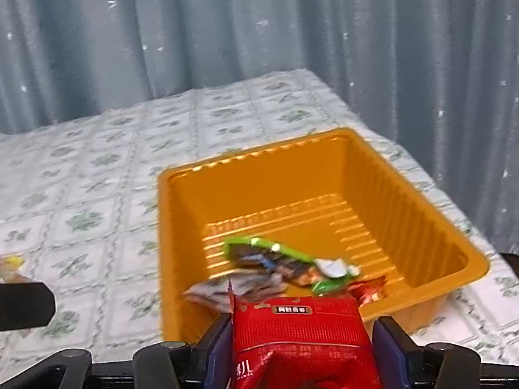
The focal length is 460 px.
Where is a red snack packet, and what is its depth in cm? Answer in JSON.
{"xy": [294, 349], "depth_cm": 12.3}
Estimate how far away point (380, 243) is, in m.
0.413
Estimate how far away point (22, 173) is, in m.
0.655
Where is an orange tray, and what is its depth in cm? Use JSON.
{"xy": [322, 194], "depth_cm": 49.6}
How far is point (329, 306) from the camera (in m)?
0.141
